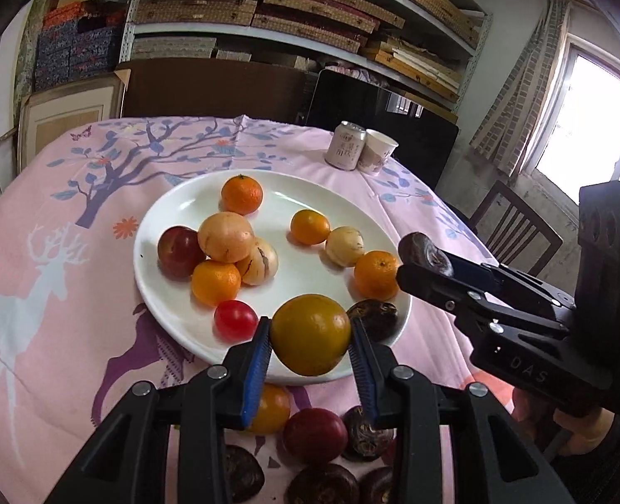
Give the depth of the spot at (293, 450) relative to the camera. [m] 0.112 metres from the camera.
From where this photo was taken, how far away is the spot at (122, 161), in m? The spot at (122, 161) sits about 0.305 metres away.
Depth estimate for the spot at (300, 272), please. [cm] Approximately 24.1 centimetres.
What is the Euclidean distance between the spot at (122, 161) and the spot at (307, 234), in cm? I'd say 32.2 centimetres.
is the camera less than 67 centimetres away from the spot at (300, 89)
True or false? false
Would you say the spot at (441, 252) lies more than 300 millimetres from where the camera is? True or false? false
